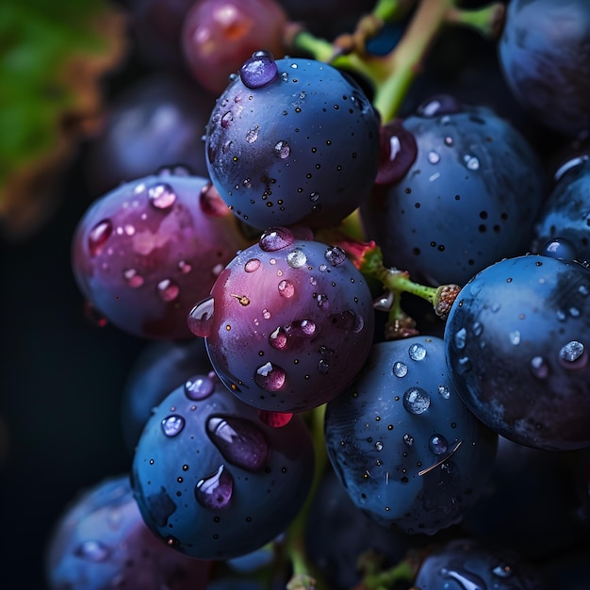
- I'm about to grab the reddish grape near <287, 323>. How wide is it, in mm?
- 15mm
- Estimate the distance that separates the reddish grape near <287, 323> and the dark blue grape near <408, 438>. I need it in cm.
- 1.5cm
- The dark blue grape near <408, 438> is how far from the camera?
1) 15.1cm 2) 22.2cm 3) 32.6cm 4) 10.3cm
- 4
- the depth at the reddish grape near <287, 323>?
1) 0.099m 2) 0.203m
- 1
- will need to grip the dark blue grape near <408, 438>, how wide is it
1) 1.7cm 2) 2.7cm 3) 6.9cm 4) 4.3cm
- 1
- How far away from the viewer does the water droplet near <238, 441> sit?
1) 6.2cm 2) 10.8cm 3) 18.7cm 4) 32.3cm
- 2
